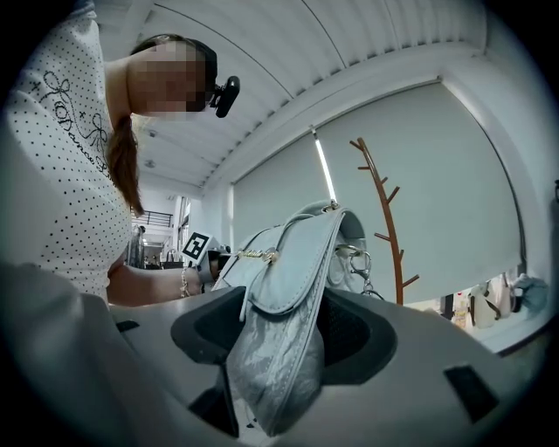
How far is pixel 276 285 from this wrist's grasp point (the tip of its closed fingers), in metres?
0.022

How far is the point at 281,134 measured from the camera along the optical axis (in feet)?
5.068

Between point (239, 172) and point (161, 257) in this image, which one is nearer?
point (239, 172)

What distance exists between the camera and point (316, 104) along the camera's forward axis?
1.175m

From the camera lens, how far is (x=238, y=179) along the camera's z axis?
7.457 feet

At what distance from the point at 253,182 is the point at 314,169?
3.347 ft

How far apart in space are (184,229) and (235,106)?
5.424 metres

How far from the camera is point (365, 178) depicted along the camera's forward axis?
100.4 cm

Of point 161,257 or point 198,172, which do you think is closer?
point 198,172

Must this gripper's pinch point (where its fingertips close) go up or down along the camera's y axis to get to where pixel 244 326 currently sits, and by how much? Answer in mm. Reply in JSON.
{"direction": "down", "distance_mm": 23}

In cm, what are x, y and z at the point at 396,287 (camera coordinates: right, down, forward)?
(52.9, 29.3, 44.7)

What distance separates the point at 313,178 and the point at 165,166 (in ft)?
8.668

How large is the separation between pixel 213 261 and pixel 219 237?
6.807ft

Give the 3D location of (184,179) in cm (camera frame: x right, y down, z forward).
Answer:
(-209.1, -96.1, 245.3)

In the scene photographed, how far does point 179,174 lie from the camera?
2252 millimetres

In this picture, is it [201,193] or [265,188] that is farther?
[201,193]

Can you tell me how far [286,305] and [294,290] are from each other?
1.1 cm

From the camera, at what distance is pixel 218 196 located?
7.682 feet

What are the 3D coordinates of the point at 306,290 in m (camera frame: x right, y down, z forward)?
(0.016, 0.041, 0.075)

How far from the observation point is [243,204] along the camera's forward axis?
6.861 feet

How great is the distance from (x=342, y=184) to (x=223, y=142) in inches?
73.80

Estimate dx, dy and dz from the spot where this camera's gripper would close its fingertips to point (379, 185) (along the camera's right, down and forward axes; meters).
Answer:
(0.496, -0.239, 0.442)

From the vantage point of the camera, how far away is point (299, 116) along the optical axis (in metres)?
1.328

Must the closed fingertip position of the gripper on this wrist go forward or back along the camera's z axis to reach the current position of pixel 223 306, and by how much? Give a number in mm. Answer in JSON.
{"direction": "back", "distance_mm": 43}

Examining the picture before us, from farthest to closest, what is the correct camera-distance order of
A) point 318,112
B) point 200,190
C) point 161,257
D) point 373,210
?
point 161,257
point 200,190
point 318,112
point 373,210

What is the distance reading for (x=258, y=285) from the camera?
3.64 inches

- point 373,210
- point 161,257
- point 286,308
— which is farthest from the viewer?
point 161,257
